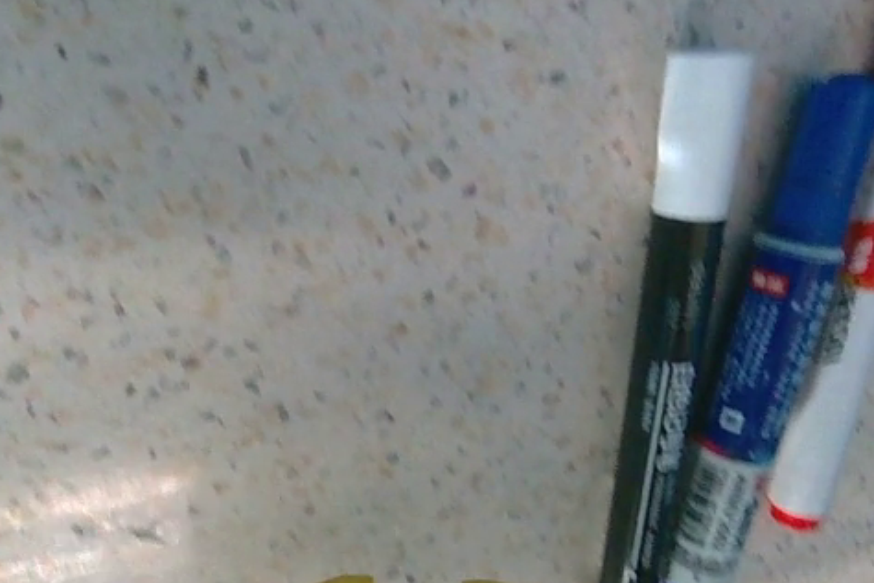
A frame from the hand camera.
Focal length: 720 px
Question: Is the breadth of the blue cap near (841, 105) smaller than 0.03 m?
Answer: Yes.

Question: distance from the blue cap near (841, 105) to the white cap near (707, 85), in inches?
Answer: ~1.4 in.

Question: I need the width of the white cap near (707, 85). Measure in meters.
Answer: ~0.017 m.

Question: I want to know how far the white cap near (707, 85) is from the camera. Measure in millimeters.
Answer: ~130 mm.

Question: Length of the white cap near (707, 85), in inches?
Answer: ~1.2 in.

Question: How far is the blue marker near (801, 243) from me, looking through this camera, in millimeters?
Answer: ~151 mm.

